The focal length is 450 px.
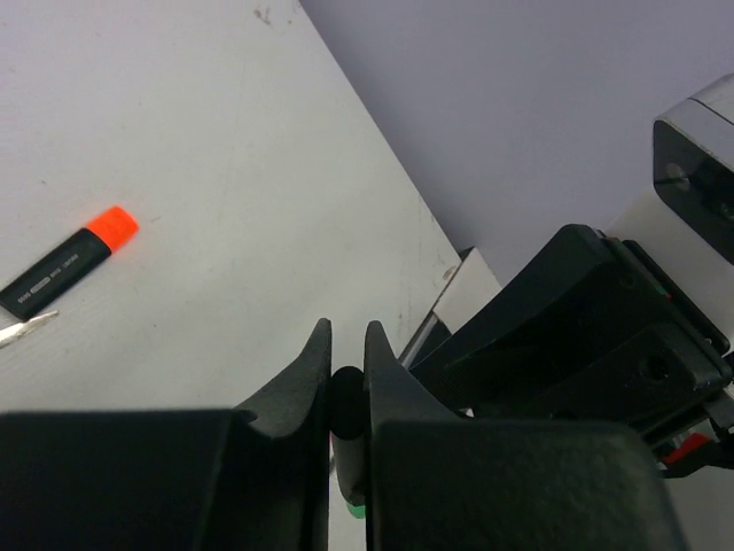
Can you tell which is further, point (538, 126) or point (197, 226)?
point (538, 126)

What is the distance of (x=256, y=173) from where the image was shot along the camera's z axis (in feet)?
1.573

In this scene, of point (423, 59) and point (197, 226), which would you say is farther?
point (423, 59)

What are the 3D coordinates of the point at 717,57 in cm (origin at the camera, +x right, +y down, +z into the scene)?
(38.6, -24.8, 49.8)

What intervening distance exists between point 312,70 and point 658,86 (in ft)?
1.443

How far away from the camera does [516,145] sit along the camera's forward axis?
2.122 feet

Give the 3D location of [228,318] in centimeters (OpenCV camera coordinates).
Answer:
(-13.1, 3.6, 40.2)

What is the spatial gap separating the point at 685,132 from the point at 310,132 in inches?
19.54

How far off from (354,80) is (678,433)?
0.677 m

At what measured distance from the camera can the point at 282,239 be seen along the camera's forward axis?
1.564ft

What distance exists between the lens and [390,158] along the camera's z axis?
2.230ft

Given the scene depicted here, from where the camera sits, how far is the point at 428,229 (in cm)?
69.0

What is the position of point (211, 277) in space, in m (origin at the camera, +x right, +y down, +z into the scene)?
(-0.147, -0.001, 0.403)

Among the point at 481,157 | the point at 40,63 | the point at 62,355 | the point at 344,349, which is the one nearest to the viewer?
the point at 62,355

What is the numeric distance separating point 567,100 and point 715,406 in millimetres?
553

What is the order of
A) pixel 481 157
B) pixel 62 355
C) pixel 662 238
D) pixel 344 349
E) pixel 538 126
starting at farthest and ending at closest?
pixel 481 157 → pixel 538 126 → pixel 344 349 → pixel 62 355 → pixel 662 238

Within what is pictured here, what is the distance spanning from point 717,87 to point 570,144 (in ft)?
1.775

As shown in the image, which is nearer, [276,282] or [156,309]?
[156,309]

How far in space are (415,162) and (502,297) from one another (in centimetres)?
58.9

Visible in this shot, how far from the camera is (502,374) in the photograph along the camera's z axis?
0.628 ft

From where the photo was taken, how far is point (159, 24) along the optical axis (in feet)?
1.481

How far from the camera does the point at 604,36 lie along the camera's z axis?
0.536 metres

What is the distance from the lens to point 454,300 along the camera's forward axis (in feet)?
2.186
